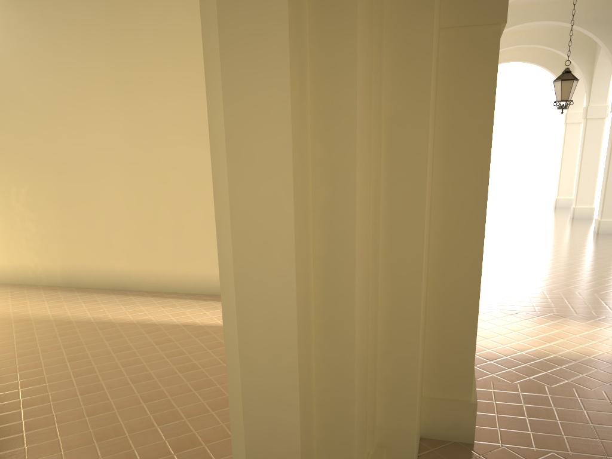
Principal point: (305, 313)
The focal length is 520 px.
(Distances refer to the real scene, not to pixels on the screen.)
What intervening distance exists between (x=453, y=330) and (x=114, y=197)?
7.98 m

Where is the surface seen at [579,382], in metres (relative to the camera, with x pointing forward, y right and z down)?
(6.18, 3.23, 0.82)

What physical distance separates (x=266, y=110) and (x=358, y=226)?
0.85 meters

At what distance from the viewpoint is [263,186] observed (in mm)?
2644

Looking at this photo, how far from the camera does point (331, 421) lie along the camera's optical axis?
131 inches

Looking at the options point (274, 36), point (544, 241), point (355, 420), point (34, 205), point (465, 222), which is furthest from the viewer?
point (544, 241)

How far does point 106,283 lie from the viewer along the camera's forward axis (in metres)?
11.0

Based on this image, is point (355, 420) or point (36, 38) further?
point (36, 38)

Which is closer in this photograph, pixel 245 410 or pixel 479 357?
pixel 245 410

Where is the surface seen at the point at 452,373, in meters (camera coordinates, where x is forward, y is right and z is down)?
(4.87, 1.36, 0.56)

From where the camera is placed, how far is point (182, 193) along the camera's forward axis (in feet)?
32.6

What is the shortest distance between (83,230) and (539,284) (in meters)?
9.37

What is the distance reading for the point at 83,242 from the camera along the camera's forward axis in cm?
1085

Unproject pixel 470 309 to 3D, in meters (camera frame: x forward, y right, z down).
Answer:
(4.65, 1.46, -0.03)

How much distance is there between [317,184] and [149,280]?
27.6ft

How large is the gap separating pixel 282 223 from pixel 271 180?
22 centimetres

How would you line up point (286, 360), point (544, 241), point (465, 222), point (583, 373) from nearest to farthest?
point (286, 360)
point (465, 222)
point (583, 373)
point (544, 241)

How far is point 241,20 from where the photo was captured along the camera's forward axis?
2.44 metres

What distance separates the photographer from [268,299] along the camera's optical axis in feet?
9.26

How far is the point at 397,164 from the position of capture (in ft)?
11.5

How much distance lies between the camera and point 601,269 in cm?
1169

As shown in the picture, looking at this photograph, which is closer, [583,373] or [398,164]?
[398,164]

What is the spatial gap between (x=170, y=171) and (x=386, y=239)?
7.26m
